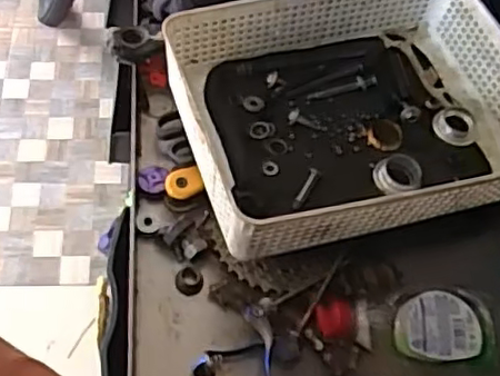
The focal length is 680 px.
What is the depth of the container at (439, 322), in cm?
59.0
